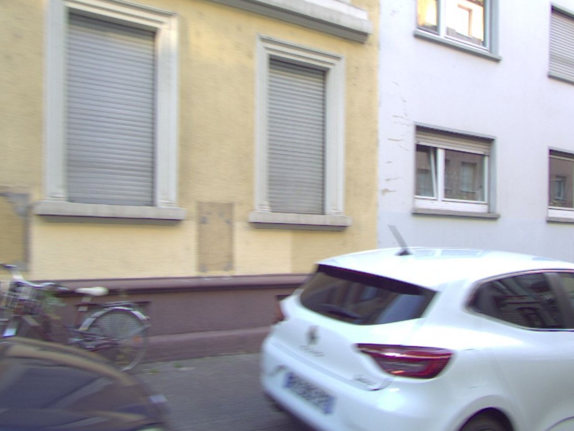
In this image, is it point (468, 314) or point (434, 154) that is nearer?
point (468, 314)

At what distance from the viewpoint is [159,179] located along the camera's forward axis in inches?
226

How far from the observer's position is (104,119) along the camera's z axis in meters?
5.58

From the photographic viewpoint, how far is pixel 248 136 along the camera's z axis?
20.9ft

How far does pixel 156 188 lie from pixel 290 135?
209 cm

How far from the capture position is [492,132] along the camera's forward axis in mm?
9052

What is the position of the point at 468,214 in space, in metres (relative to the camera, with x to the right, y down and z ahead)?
(3.12, -0.01, 8.66)

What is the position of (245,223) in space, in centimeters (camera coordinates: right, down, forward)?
(-53, 10, 632)

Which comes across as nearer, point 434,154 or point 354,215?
point 354,215

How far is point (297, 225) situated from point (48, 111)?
130 inches

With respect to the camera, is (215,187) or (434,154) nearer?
(215,187)

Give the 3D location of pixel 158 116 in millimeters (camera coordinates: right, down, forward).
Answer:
(-1499, -1105, 5751)

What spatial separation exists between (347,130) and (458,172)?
10.5 ft

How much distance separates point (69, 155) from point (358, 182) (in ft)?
13.0

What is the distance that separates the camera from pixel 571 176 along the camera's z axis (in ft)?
34.9

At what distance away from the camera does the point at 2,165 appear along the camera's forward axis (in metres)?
4.86

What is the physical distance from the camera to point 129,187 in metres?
5.71

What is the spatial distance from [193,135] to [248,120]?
2.58 feet

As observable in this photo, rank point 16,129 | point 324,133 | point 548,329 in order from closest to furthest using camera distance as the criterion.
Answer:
point 548,329, point 16,129, point 324,133

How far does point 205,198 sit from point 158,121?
103 cm

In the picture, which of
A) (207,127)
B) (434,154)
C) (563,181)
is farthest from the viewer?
(563,181)

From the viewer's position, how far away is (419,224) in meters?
7.98

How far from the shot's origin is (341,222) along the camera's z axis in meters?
7.04
